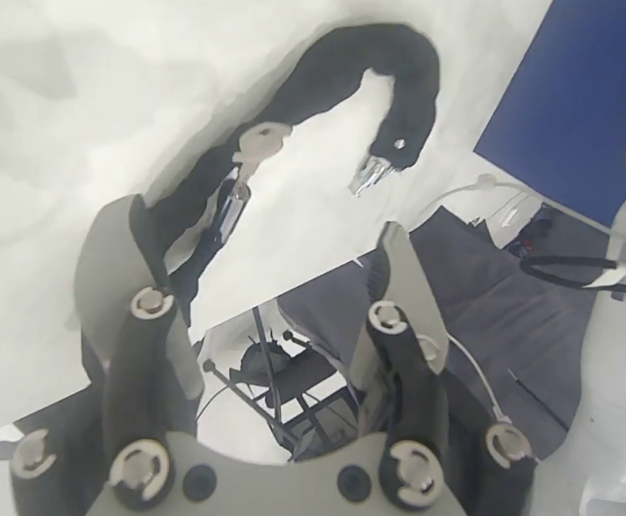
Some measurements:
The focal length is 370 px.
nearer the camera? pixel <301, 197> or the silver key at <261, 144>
Weighing pixel <301, 197> against the silver key at <261, 144> for camera distance, the nearer is the silver key at <261, 144>.
